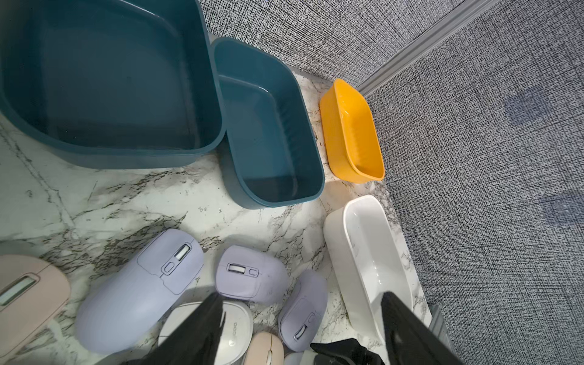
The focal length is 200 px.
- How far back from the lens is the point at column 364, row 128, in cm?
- 56.3 centimetres.
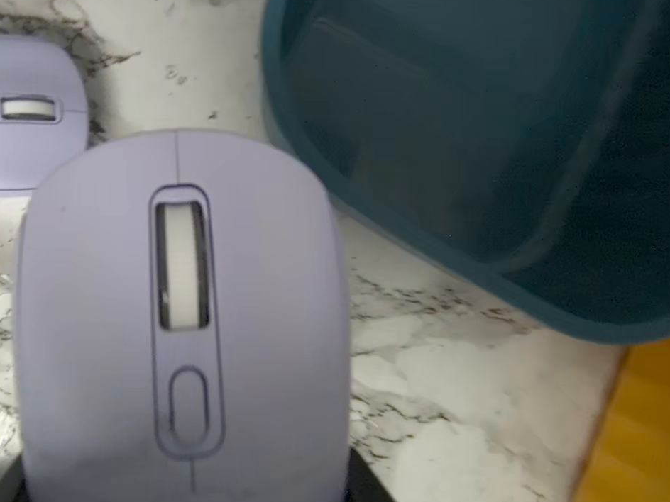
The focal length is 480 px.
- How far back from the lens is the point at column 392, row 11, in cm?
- 21.7 centimetres.
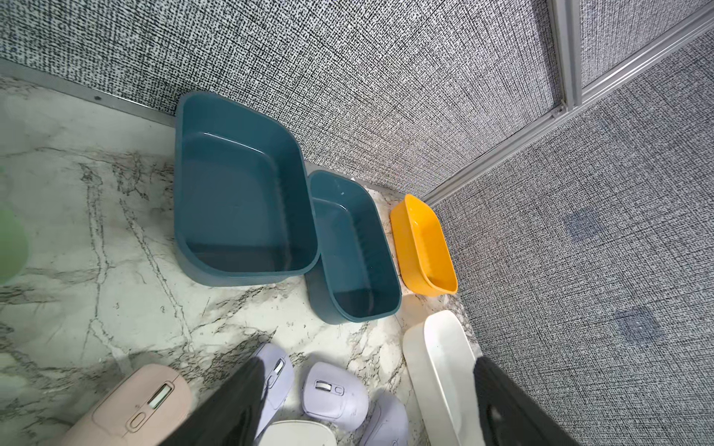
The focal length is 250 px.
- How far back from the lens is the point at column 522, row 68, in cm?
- 52.2 centimetres.
